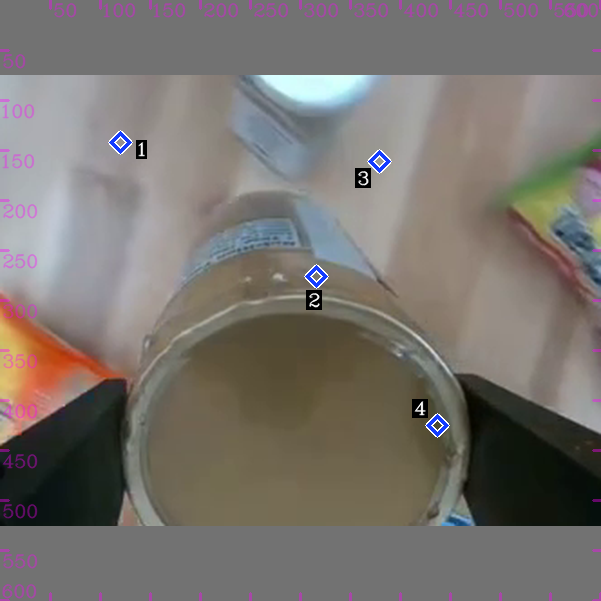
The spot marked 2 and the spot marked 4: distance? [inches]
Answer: 1.3 inches
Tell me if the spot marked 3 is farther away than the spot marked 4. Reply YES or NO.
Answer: YES
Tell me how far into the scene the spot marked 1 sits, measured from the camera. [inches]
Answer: 11.7 inches
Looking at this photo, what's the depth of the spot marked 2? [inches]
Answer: 4.0 inches
